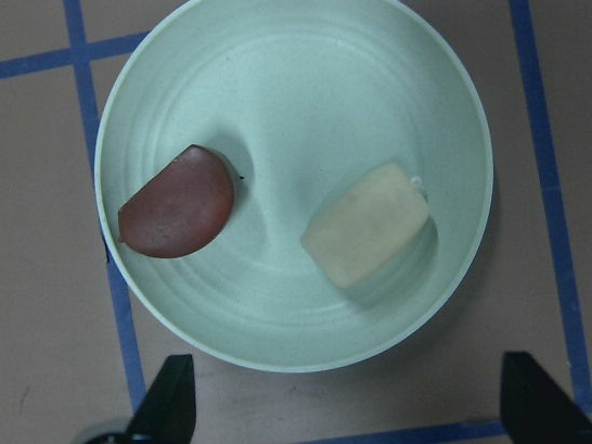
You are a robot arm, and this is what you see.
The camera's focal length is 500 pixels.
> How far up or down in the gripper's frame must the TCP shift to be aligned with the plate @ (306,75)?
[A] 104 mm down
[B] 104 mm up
[B] 104 mm up
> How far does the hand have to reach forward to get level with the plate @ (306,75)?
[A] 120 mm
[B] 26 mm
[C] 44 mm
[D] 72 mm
[A] 120 mm
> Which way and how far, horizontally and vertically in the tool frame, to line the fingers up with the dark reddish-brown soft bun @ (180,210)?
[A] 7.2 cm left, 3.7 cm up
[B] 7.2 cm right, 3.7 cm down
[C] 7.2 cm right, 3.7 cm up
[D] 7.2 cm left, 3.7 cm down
[A] 7.2 cm left, 3.7 cm up
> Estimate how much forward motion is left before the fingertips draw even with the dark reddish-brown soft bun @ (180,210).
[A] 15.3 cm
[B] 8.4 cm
[B] 8.4 cm
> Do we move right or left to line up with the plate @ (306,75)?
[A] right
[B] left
[B] left
